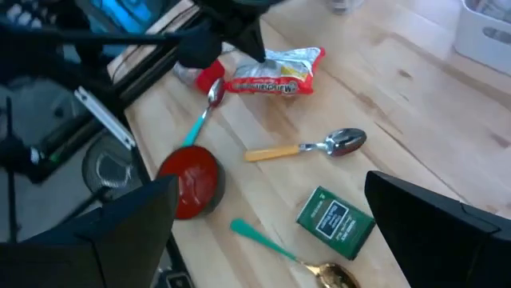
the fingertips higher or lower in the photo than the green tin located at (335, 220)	Higher
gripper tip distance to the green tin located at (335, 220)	243 mm
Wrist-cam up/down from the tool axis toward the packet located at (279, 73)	Up
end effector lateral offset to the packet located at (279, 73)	28 mm right
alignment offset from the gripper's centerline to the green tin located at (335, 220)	90 mm right, 147 mm down
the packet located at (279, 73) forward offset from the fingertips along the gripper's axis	305 mm
